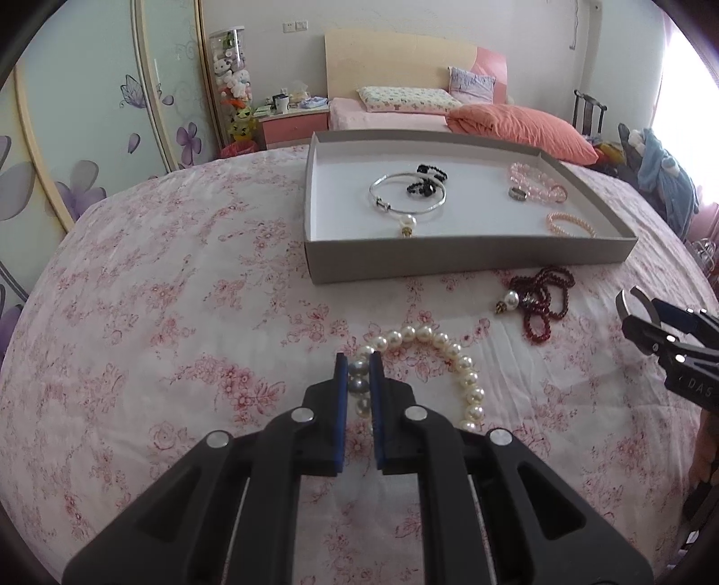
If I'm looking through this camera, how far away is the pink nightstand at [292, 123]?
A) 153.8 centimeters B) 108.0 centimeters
A
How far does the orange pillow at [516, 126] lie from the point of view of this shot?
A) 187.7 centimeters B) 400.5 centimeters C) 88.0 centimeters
C
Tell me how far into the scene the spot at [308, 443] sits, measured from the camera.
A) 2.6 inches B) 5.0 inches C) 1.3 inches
A
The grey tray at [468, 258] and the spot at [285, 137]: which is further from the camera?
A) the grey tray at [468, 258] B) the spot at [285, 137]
B
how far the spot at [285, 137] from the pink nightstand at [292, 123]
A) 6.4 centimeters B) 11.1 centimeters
B
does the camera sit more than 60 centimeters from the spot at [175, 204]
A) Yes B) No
B
